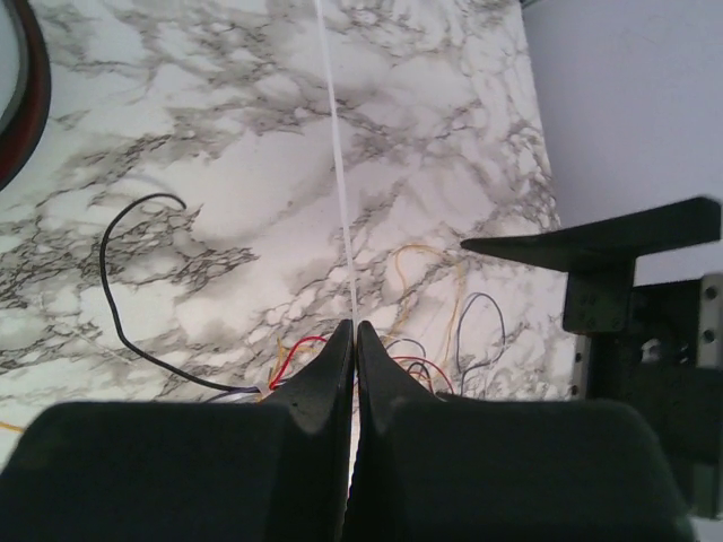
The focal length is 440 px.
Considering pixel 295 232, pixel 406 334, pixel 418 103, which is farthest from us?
pixel 418 103

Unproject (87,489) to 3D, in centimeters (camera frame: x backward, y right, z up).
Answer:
(-3.0, -1.9, -1.5)

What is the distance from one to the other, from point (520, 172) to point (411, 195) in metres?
0.256

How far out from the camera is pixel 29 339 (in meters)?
0.249

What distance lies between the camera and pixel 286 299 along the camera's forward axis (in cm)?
36.5

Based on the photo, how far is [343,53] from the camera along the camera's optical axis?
431 millimetres

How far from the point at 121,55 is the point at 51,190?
0.342ft

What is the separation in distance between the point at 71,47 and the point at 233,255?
0.542ft

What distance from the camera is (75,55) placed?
0.903 feet

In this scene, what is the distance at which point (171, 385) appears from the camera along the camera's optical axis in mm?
298

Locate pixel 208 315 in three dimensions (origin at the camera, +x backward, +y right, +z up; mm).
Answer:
(-319, -110, -31)

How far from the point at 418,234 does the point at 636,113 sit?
46.4cm

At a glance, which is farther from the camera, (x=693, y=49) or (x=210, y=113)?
(x=693, y=49)

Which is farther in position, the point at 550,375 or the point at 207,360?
the point at 550,375

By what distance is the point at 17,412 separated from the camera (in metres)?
0.242

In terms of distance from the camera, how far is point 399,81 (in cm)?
48.4

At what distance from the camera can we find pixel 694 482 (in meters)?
0.177
